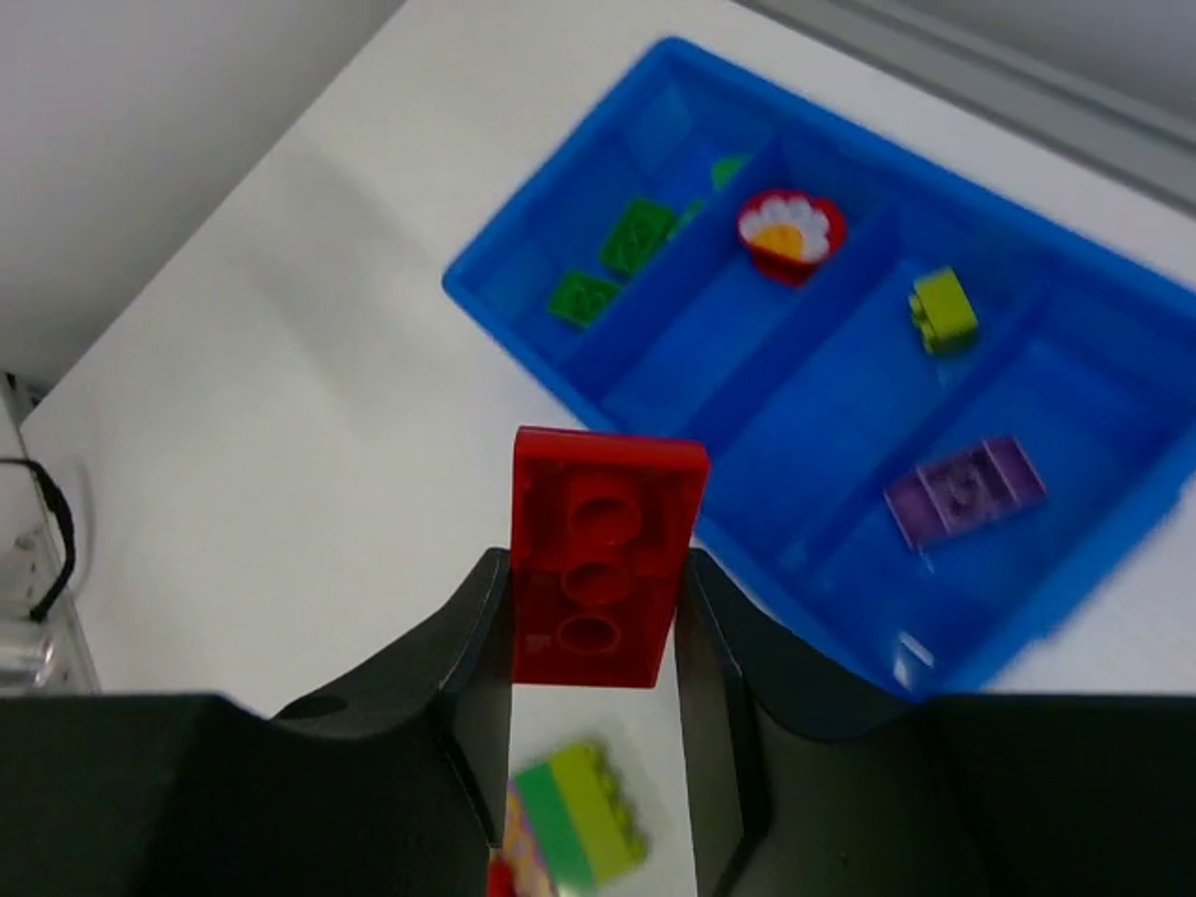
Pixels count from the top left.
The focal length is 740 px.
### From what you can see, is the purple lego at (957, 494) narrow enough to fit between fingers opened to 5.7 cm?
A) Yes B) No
A

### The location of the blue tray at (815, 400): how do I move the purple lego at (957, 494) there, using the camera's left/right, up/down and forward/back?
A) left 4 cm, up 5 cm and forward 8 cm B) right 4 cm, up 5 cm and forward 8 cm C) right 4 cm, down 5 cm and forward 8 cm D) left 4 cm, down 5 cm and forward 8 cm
A

